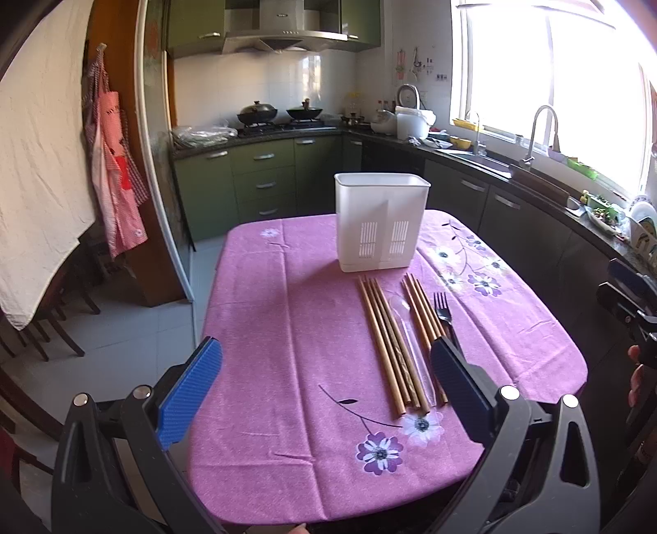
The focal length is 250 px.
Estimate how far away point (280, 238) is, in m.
0.533
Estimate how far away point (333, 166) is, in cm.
190.7
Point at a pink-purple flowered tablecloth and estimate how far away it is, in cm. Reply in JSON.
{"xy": [288, 329], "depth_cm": 33.7}
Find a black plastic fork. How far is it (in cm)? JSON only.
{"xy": [442, 310], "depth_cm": 35.3}
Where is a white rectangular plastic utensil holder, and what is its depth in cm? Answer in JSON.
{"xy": [381, 222], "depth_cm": 37.9}
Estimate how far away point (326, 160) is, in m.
1.855
